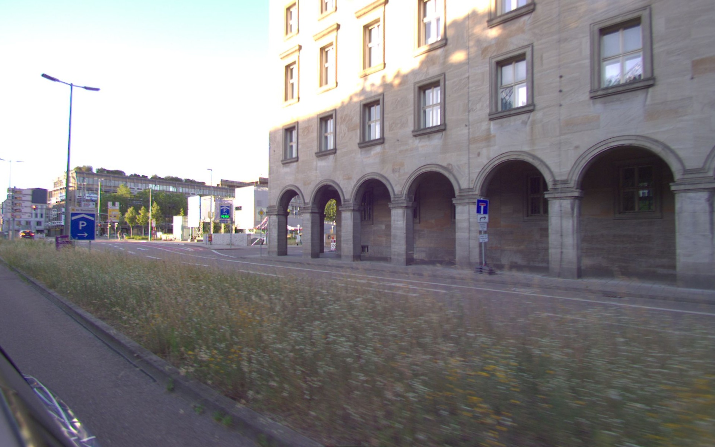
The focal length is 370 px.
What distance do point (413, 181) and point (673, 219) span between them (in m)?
10.2

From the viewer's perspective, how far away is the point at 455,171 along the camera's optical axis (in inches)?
652

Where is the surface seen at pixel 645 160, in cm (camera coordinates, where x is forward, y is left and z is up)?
(1469, -1163, 236)

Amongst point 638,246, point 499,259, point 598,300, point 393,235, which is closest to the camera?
point 598,300

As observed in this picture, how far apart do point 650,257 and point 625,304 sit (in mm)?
6982

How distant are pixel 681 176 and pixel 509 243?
6.86 metres

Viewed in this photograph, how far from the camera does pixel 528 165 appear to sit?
17730mm

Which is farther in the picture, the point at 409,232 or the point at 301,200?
the point at 301,200

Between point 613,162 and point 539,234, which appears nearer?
point 613,162

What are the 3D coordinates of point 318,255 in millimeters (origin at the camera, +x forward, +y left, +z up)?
(23579, 2132, -2069)

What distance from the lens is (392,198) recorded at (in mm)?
18920

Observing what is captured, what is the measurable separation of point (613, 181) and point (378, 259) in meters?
12.9

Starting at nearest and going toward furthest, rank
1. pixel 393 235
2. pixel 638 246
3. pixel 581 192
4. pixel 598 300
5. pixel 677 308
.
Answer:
pixel 677 308
pixel 598 300
pixel 581 192
pixel 638 246
pixel 393 235

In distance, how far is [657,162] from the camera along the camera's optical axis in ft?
47.4

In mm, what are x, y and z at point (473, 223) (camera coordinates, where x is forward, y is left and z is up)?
(15513, -5089, -40)

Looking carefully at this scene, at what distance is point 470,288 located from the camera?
12074 mm

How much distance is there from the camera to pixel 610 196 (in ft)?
50.7

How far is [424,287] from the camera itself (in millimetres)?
12405

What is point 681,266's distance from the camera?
13.9 m

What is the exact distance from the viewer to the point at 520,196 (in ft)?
58.8

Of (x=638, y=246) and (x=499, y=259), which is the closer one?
(x=638, y=246)

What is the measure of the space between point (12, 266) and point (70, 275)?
807 cm

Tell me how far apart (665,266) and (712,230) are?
3.88 m
